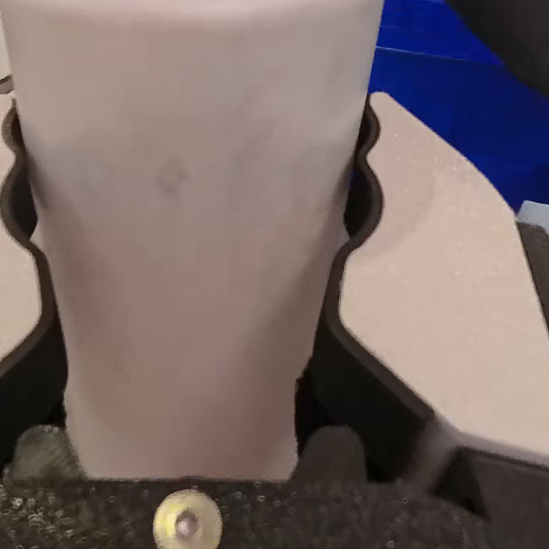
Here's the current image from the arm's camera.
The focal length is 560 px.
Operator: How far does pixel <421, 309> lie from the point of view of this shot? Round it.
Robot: 8 centimetres.
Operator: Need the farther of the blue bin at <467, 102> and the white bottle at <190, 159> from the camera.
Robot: The blue bin.
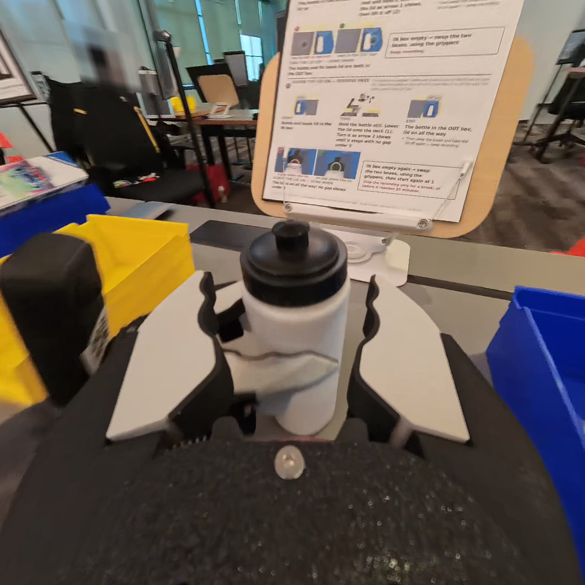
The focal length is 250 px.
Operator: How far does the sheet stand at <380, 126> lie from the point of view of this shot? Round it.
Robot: 33 centimetres.
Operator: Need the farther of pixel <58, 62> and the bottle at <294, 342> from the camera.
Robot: Pixel <58, 62>.
